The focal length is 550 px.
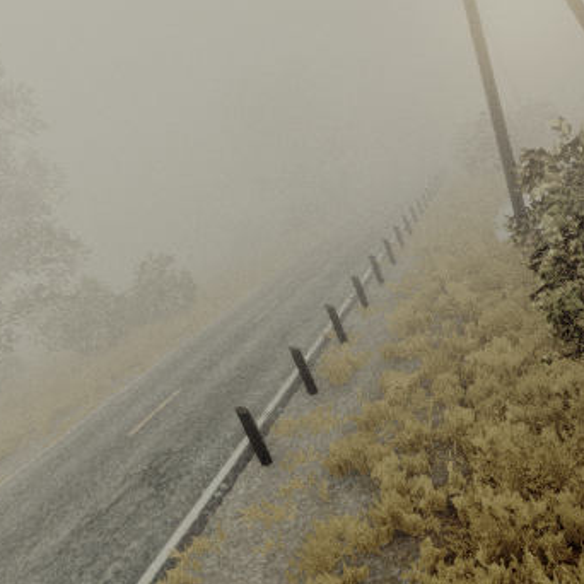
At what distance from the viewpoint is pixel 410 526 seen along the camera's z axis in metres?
5.61

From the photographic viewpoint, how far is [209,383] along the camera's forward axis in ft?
44.5

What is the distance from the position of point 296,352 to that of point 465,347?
317cm

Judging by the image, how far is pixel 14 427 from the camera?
684 inches

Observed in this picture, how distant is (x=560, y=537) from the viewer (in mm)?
4730

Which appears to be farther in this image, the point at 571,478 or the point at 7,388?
the point at 7,388

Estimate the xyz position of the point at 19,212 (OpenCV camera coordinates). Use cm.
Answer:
(-1187, -337, 2478)

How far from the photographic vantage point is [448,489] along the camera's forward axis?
234 inches

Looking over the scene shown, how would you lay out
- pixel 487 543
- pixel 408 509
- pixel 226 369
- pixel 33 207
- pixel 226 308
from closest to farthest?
pixel 487 543 < pixel 408 509 < pixel 226 369 < pixel 33 207 < pixel 226 308

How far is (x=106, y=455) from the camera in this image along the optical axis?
37.4 ft

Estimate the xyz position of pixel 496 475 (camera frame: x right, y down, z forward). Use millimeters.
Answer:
(2180, 1968, 5610)

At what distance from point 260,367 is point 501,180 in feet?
69.0

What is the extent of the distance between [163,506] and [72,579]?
1.53 metres

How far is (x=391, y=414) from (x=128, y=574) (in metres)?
4.26

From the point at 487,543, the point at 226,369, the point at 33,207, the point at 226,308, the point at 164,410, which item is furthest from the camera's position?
the point at 226,308

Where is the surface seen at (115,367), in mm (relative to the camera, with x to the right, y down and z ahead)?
(-6673, 2967, 20964)

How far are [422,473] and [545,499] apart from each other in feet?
5.49

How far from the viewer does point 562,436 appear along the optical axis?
6.05m

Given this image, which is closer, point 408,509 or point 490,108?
point 408,509

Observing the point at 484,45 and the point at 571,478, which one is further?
the point at 484,45

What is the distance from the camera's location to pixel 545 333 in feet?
28.2
